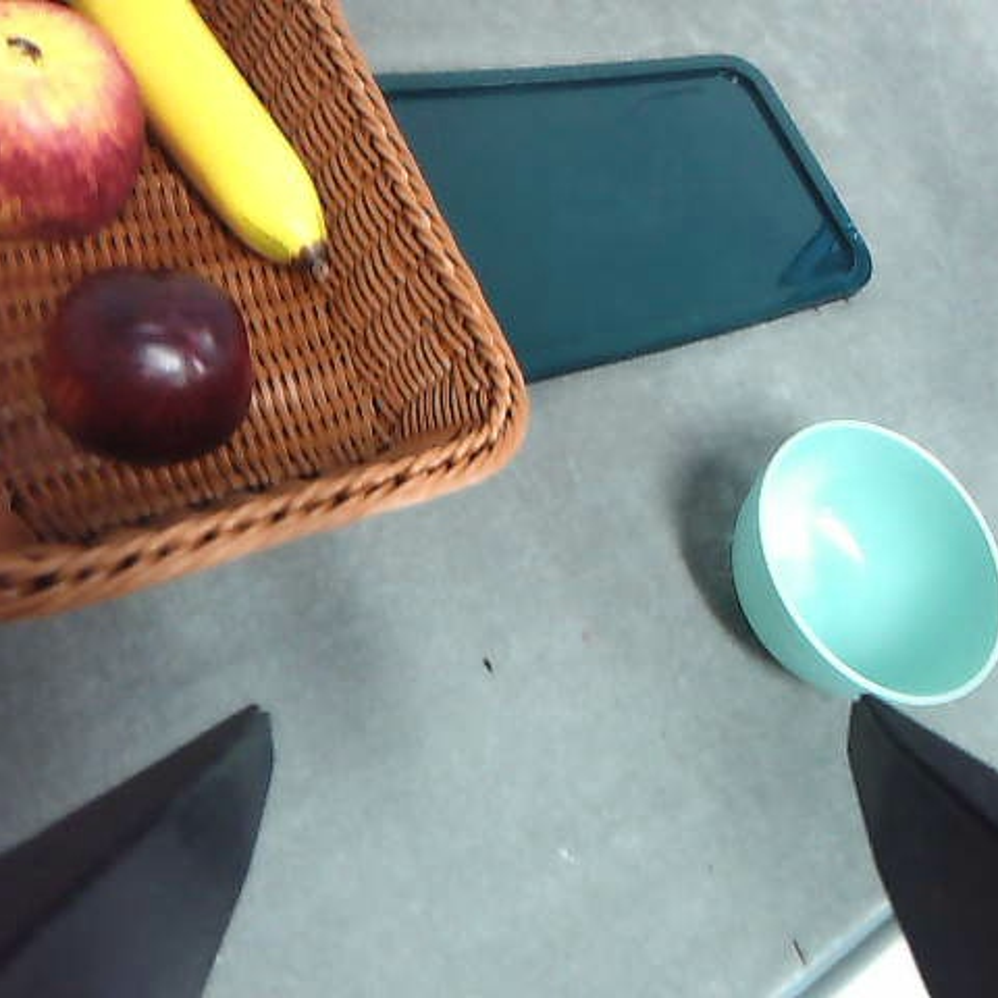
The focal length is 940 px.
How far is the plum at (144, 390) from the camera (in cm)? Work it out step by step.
Actual size ~ 6.1 cm
Opposite edges: (134, 465), (162, 270)
Size in the image = sqrt((162 - 134)**2 + (465 - 270)**2) = 197 px
Distance from the camera = focal length * actual size / size in the image = 940 * 6.1 / 197 = 29.1 cm
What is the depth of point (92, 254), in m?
0.348
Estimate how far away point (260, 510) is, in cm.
27.9
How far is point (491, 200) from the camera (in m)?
0.442
